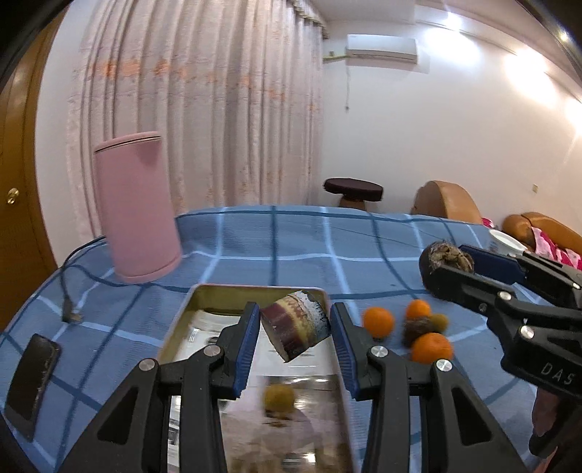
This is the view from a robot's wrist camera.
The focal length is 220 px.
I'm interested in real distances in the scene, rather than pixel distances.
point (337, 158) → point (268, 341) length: 261.8 cm.
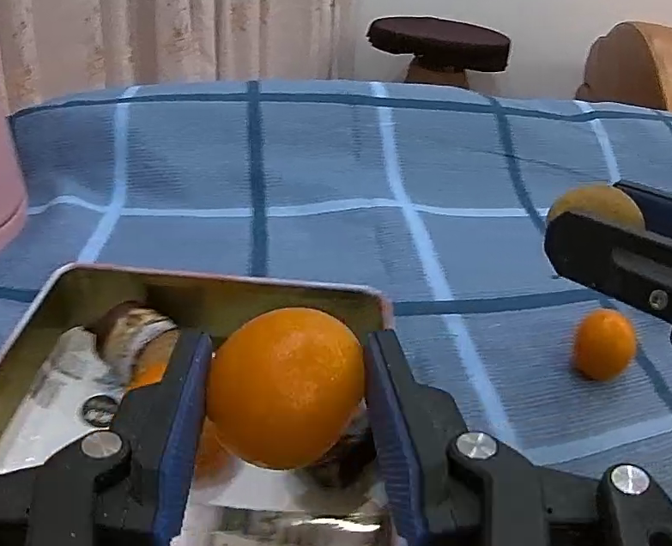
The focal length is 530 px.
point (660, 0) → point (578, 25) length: 46.7 cm.
